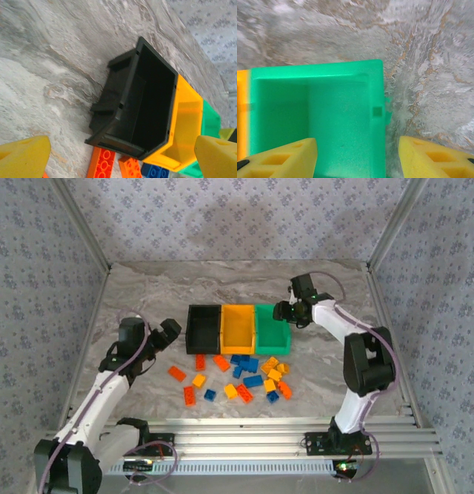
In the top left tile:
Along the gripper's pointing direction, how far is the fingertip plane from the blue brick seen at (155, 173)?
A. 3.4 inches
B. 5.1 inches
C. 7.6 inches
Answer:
B.
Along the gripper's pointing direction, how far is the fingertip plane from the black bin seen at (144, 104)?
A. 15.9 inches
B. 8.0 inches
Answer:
B.
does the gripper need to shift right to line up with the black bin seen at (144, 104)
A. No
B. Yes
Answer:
B.
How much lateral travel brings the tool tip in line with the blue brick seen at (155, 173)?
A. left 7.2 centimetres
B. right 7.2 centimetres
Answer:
B.
